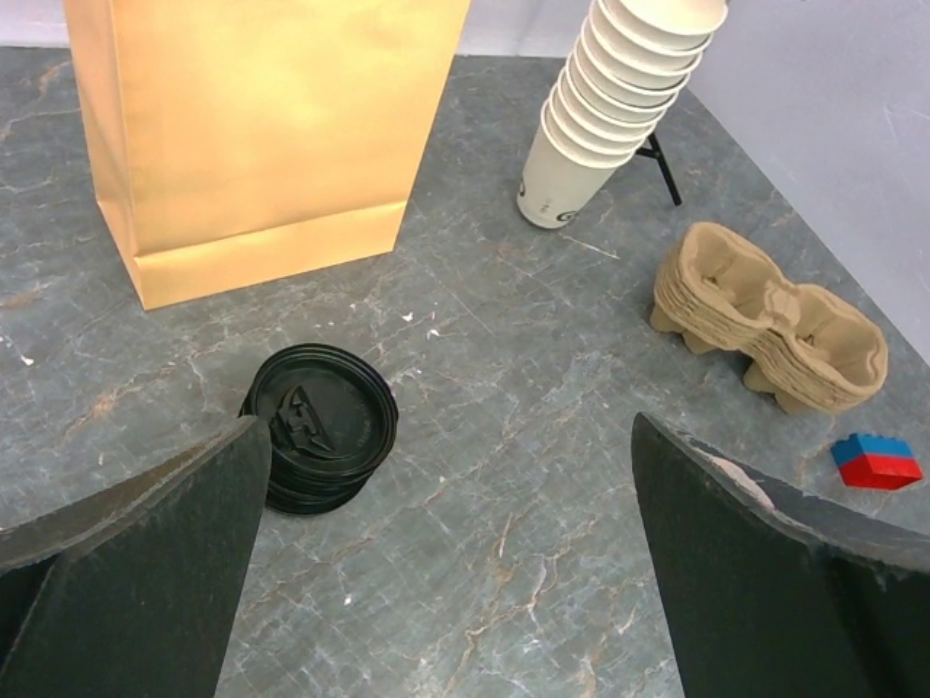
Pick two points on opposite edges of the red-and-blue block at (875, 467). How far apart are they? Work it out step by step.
Real span ≈ 4.7 cm
Opposite edges: (874, 487), (879, 436)
Span in the image = √((879 - 874)² + (487 - 436)²) = 51 px
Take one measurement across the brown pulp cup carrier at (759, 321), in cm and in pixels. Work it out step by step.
Real span ≈ 21.1 cm
Opposite edges: (665, 261), (873, 393)
Span in the image = √((873 - 665)² + (393 - 261)²) = 246 px
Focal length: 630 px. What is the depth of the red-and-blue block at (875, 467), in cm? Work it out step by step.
Distance from the camera = focal length · real span / span in the image = 630 · 4.7 / 51 = 58.1 cm
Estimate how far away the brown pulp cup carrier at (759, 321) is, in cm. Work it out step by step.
Distance from the camera = focal length · real span / span in the image = 630 · 21.1 / 246 = 54.0 cm
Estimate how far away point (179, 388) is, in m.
0.426
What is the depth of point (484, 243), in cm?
59.9
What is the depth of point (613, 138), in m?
0.500
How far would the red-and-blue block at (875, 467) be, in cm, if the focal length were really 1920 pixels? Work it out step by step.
Distance from the camera = focal length · real span / span in the image = 1920 · 4.7 / 51 = 176.9 cm
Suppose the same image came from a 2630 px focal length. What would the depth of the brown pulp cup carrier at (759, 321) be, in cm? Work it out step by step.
Distance from the camera = focal length · real span / span in the image = 2630 · 21.1 / 246 = 225.6 cm
